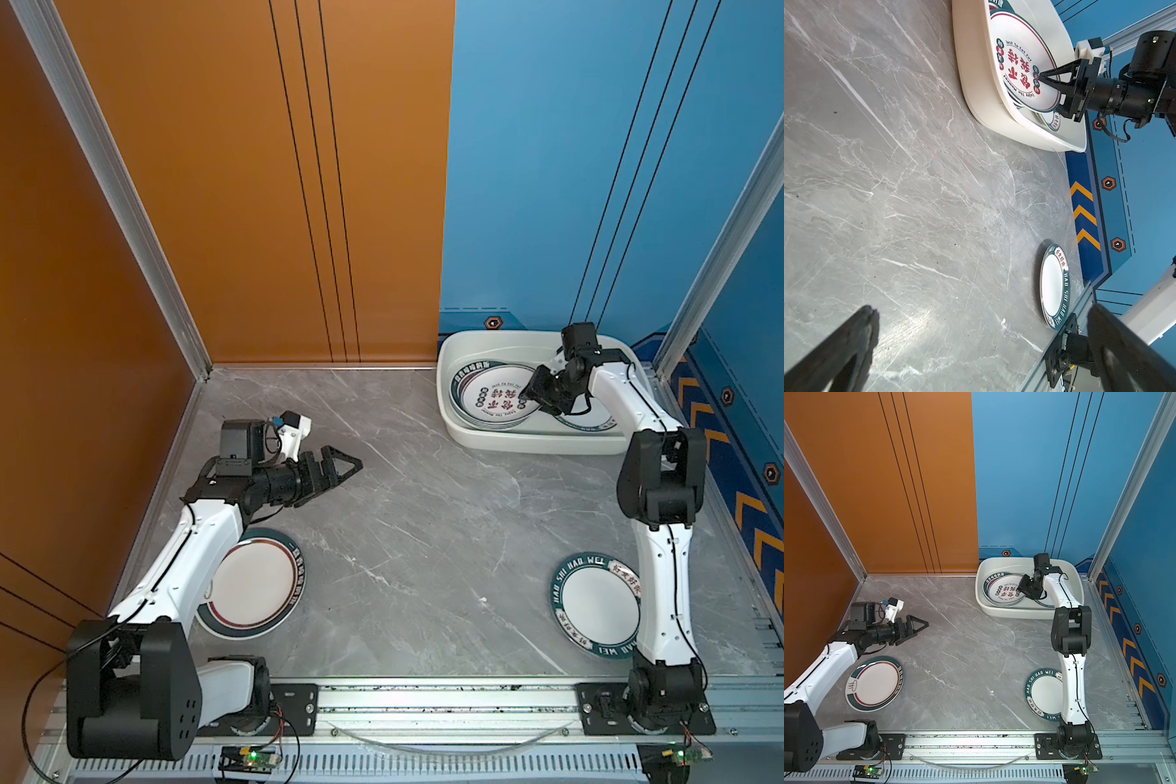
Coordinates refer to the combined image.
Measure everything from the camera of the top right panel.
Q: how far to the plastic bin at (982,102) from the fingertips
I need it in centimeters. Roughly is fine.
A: 31 centimeters.
